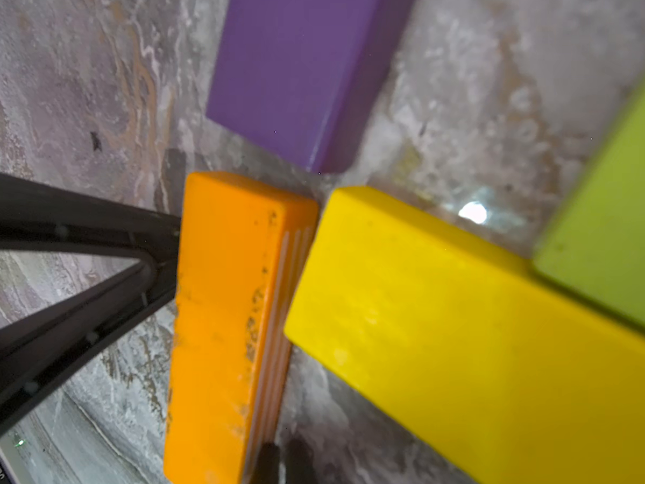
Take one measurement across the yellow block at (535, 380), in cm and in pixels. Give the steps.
Real size ≈ 2.9 cm
Edge pixels: (478, 481), (579, 304)
Size in the image = √((579 - 478)² + (481 - 304)²) = 204 px
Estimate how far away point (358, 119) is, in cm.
6.6
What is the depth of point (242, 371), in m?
0.08
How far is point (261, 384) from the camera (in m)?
0.08
